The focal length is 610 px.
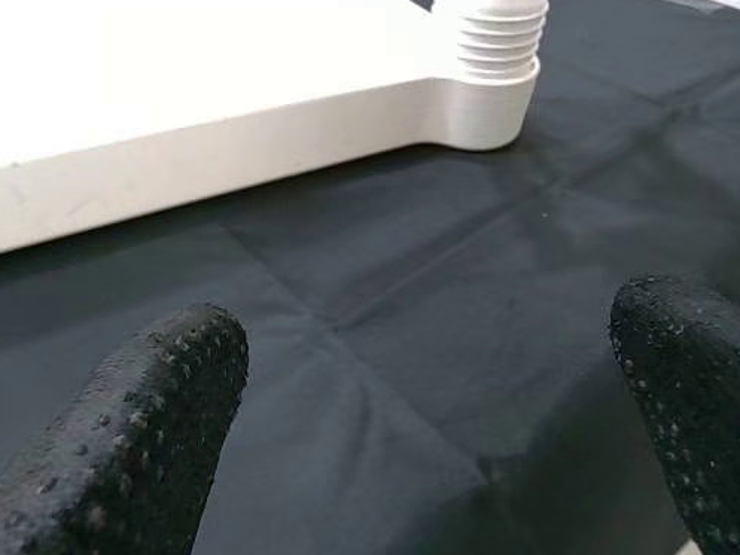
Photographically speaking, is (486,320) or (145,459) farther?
(486,320)

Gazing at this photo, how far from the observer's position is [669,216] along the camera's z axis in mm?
249

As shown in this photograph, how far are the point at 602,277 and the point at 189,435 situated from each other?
177 millimetres

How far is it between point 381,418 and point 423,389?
1.7 cm

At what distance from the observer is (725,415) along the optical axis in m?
0.072

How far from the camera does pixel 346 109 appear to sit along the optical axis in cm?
24.6

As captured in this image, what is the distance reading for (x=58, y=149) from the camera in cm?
20.1

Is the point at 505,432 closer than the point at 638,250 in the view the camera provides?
Yes

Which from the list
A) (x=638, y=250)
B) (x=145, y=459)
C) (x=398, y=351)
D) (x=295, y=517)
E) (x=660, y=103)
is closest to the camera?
(x=145, y=459)

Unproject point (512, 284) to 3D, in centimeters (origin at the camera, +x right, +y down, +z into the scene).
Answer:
(5.0, 0.3, 21.3)

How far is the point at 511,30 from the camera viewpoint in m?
0.248

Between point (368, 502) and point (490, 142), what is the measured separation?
0.177m

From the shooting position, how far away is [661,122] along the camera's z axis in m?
0.309

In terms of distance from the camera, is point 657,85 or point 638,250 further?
point 657,85

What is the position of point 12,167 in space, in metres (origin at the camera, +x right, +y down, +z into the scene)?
(-0.113, -0.035, 0.194)

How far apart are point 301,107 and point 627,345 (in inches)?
6.88

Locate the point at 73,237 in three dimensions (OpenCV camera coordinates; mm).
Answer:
(-108, -15, 223)

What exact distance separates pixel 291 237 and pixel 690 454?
16.8cm

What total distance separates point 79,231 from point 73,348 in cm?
5.9

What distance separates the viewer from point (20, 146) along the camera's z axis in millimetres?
201

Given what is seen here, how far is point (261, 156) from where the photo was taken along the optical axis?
0.238 m

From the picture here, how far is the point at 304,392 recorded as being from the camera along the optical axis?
0.581 feet

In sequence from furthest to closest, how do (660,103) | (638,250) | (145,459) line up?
1. (660,103)
2. (638,250)
3. (145,459)
